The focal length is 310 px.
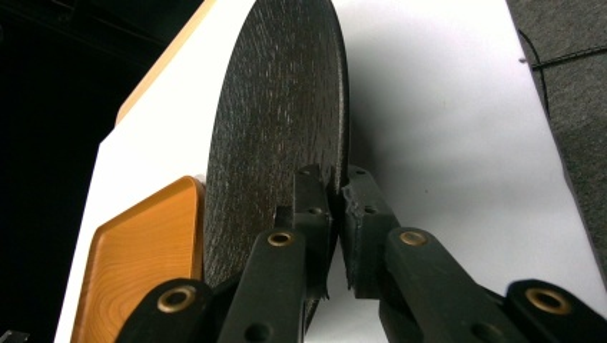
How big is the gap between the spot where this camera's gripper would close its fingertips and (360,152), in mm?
67

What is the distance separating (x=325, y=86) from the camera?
0.120 meters

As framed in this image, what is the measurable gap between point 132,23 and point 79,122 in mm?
510

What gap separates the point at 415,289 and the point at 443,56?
0.428ft

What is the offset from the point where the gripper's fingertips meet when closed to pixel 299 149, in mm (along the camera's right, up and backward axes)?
(-10, 17, -38)

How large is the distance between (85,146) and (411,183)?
1490 millimetres

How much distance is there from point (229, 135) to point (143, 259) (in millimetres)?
221

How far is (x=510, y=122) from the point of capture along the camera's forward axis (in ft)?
0.401

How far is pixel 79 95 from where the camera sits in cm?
133.8

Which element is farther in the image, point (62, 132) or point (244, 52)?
point (62, 132)

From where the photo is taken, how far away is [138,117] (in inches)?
21.13

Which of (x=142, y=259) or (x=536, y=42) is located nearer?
(x=142, y=259)

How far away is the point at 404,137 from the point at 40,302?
1.296 m

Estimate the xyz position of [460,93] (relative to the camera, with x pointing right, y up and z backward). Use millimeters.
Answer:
(71, 35, -139)

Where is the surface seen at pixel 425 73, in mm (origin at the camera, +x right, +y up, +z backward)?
(61, 49, -154)

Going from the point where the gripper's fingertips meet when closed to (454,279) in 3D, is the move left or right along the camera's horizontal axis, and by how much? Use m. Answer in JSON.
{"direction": "right", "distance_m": 0.019}

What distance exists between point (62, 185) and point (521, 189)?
1.445m

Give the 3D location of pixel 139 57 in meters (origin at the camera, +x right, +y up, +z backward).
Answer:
(-0.798, 0.555, -1.512)

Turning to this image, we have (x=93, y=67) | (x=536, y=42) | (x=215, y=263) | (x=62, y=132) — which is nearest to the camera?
(x=215, y=263)

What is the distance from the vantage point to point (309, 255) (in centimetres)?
7.8

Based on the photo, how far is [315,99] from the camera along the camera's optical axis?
0.134m

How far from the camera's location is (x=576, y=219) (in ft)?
0.334

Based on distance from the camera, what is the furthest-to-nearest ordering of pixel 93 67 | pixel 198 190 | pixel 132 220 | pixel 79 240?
pixel 93 67 > pixel 79 240 > pixel 132 220 > pixel 198 190

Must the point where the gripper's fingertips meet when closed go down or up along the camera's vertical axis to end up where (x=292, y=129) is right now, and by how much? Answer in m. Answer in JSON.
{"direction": "up", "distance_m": 0.029}

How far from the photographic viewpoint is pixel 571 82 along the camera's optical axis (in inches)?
25.22

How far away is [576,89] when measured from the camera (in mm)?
633
